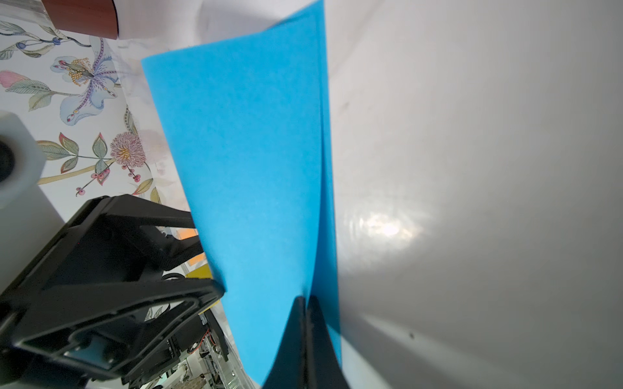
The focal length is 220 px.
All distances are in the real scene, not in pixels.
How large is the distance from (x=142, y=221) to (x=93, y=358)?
0.070 m

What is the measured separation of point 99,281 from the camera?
13.3 cm

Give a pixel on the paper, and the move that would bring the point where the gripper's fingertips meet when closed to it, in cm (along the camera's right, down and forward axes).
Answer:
(256, 151), offset (-1.5, -6.1, -1.8)

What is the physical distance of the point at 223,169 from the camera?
3.54 inches

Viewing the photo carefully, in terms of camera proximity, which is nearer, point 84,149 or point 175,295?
point 175,295

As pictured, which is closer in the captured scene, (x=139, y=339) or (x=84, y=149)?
(x=139, y=339)

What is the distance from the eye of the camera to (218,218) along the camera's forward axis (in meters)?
0.108

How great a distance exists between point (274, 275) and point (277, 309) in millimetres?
22

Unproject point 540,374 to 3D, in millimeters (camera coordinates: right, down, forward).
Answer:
(44, 33, 41)

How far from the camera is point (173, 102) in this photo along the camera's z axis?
3.55 inches

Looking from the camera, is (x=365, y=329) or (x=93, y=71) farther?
(x=93, y=71)

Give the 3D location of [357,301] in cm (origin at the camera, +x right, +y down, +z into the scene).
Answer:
(1.9, 3.8, 7.6)

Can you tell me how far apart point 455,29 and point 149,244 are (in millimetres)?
196

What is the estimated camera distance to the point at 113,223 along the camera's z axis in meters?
0.146

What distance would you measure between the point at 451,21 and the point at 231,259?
12.0 cm

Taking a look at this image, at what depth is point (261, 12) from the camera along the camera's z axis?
0.065m

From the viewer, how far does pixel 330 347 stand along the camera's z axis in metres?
0.066

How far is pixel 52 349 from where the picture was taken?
0.324ft
